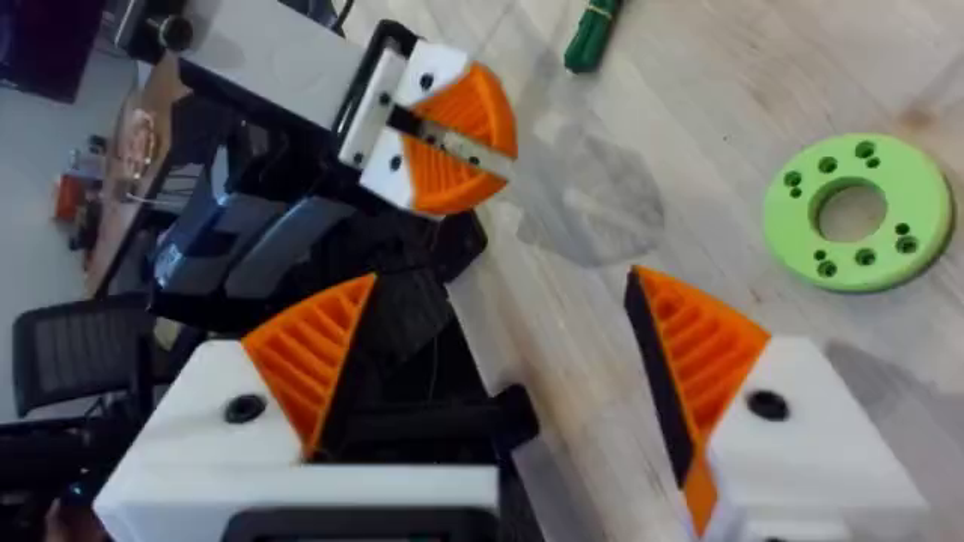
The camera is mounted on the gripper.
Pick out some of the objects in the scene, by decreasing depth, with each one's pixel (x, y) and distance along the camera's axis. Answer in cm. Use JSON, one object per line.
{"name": "green cable bundle", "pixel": [585, 51], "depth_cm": 45.2}
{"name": "green plastic ring", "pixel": [916, 226], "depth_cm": 28.5}

